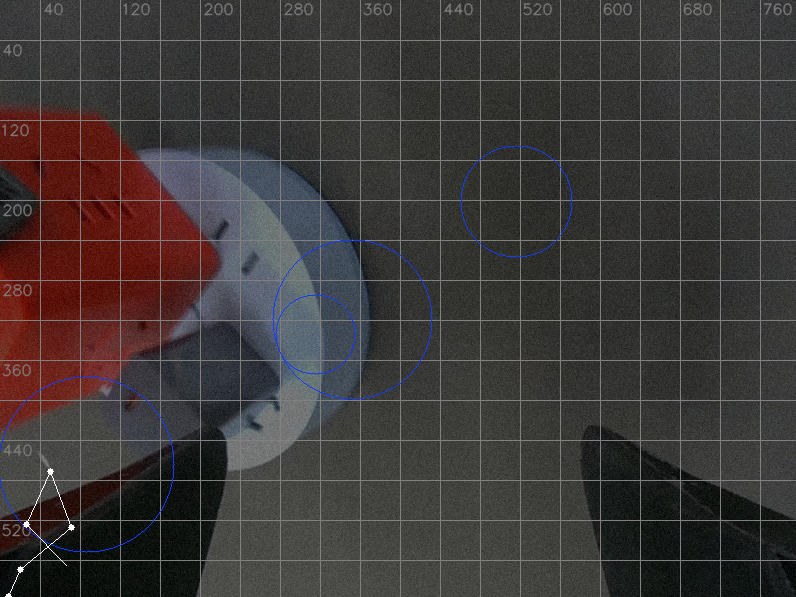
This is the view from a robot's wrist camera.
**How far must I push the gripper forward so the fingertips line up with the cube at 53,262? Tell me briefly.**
Approximately 16 mm.

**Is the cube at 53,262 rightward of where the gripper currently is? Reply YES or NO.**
NO

